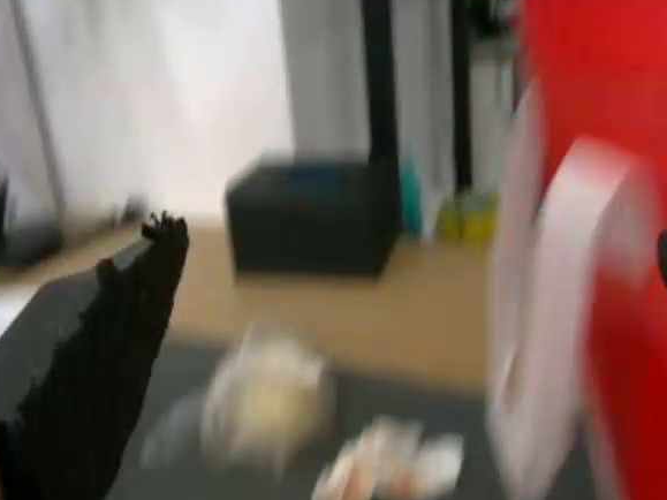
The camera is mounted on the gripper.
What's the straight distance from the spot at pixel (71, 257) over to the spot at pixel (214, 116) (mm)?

A string stretched from the spot at pixel (71, 257) to the spot at pixel (214, 116) would measure 275 millimetres.

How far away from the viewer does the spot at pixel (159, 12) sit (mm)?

From where the picture was taken, the spot at pixel (159, 12) is about 897 millimetres away.

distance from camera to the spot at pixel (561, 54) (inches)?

Seen from the camera, the spot at pixel (561, 54) lies at a depth of 6.3 inches.

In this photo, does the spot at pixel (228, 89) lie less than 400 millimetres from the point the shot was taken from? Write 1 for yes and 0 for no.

0

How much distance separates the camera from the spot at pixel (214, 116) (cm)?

In camera coordinates, the spot at pixel (214, 116) has a depth of 90.4 centimetres.

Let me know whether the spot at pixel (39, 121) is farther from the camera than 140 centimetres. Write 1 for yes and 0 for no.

0

